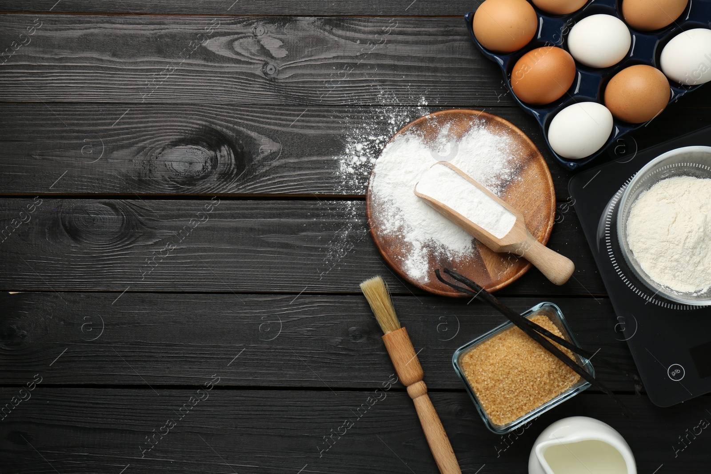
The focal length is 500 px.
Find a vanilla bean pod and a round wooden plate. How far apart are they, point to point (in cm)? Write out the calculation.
Vanilla bean pod: at (527, 331), depth ≈ 37.6 cm
Round wooden plate: at (514, 193), depth ≈ 41.8 cm
Difference across the image ≈ 10.7 cm
Depth difference = 41.8 − 37.6 = 4.2 cm
Total distance = √(difference across the image² + depth difference²) = √(10.7² + 4.2²) = 11.5 cm
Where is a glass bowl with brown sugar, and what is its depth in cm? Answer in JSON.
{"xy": [519, 371], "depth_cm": 38.2}
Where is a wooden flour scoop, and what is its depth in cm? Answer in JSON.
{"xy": [503, 242], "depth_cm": 38.7}
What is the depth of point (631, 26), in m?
0.40
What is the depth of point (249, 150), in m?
0.44
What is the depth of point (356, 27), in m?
0.44
